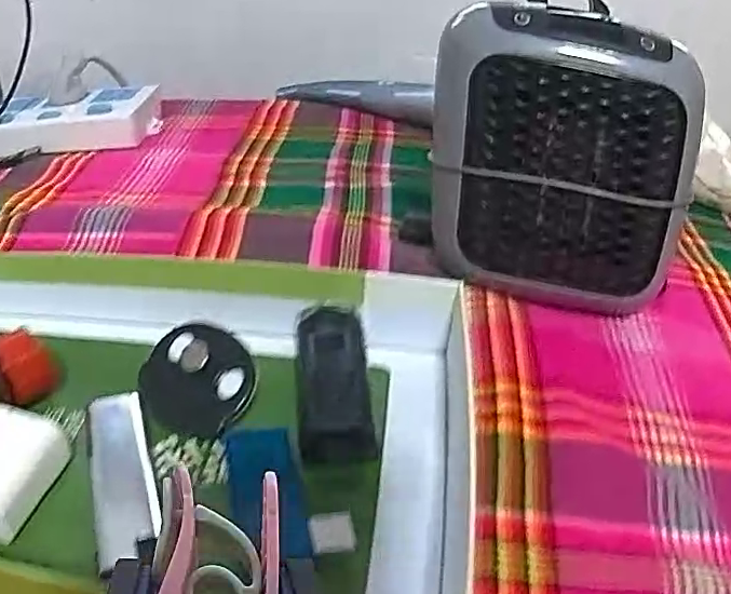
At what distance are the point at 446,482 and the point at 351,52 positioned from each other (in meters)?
0.509

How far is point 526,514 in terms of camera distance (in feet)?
0.688

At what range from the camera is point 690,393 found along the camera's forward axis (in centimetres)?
26.9

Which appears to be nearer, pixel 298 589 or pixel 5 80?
pixel 298 589

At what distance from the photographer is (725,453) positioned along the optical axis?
0.790 feet

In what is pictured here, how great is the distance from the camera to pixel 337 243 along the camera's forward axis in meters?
0.331

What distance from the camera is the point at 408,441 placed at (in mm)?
231

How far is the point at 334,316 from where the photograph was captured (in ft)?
0.814

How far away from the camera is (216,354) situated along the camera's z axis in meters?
0.227

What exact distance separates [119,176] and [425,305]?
247 millimetres

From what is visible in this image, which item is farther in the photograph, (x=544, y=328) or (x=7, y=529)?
(x=544, y=328)

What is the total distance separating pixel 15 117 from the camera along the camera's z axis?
445 millimetres

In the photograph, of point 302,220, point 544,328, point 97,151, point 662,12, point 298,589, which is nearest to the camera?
point 298,589

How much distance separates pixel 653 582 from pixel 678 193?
0.157 metres

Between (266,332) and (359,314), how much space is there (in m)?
0.039

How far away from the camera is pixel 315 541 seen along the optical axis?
178mm

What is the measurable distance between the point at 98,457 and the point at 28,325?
10.2 centimetres

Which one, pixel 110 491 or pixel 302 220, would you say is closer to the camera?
pixel 110 491

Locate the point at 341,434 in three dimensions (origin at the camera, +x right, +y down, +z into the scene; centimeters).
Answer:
(-0.7, 4.3, 20.7)

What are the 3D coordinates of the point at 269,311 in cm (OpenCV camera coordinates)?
(-3.8, 0.6, 26.4)

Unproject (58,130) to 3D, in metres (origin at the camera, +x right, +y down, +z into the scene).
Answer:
(-0.212, -0.128, 0.434)

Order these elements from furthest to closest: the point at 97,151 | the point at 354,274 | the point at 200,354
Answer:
1. the point at 97,151
2. the point at 354,274
3. the point at 200,354

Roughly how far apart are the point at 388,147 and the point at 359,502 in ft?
0.982
